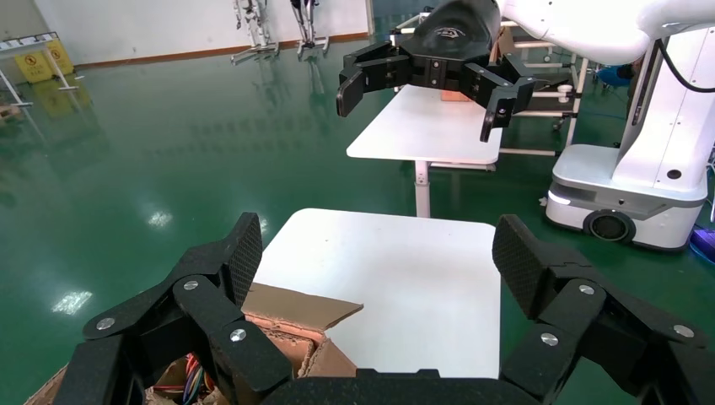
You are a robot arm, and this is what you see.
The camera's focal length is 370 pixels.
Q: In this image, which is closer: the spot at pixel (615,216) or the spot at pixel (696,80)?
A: the spot at pixel (696,80)
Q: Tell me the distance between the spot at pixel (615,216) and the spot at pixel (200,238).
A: 7.1 ft
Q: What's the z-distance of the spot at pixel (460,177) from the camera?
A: 7.8 ft
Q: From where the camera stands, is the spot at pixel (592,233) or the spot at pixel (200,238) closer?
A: the spot at pixel (592,233)
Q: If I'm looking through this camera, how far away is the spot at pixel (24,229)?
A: 7.8 ft
